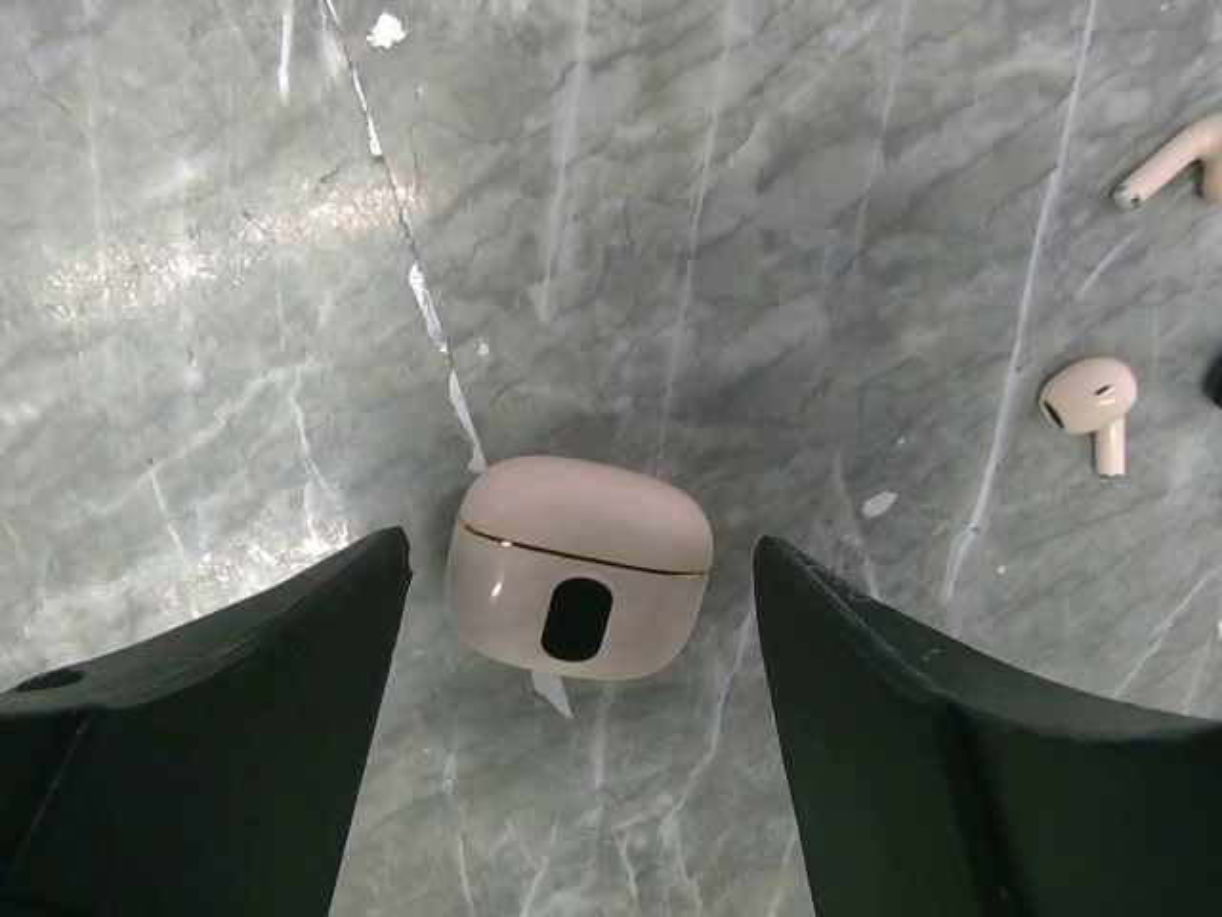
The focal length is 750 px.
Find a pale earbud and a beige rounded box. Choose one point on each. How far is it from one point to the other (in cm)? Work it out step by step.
Pale earbud: pixel (1089, 396), depth ≈ 16.1 cm
Beige rounded box: pixel (579, 564), depth ≈ 14.5 cm
Offset in the image plane ≈ 11.6 cm
Depth offset = 16.1 - 14.5 = 1.6 cm
Distance = sqrt(offset in the image plane^2 + depth offset^2) = sqrt(11.6^2 + 1.6^2) = 11.7 cm
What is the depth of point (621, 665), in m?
0.154
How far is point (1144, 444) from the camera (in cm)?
17.7
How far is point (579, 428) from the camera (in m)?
0.162
